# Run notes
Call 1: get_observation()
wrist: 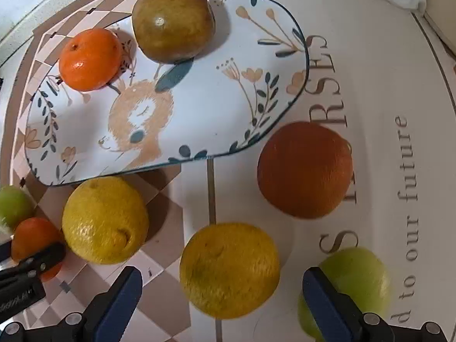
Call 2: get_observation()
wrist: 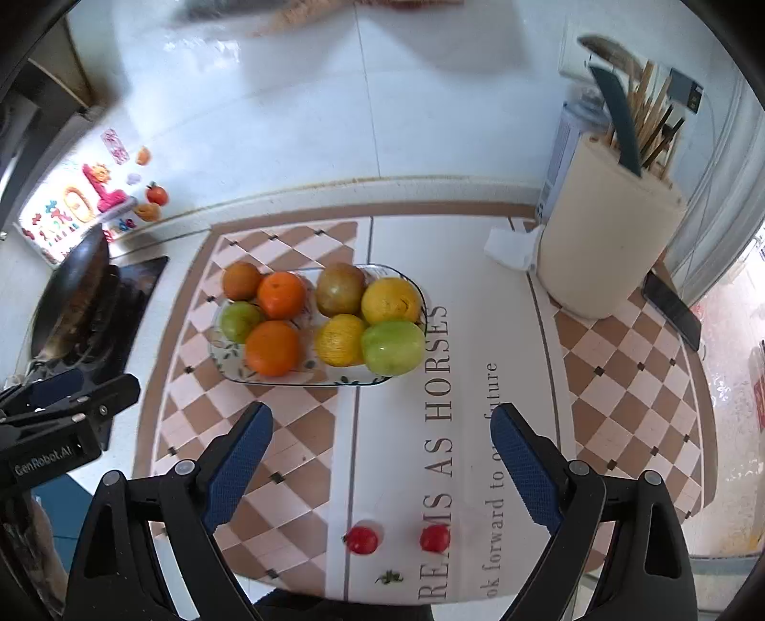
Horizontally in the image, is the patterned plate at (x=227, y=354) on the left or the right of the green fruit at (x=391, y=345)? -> left
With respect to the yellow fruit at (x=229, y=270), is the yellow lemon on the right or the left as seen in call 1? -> left
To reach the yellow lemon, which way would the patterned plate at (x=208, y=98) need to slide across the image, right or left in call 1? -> left
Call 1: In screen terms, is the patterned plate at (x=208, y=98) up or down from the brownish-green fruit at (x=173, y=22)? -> down
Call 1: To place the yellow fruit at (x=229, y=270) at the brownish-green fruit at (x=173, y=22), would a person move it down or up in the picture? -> up
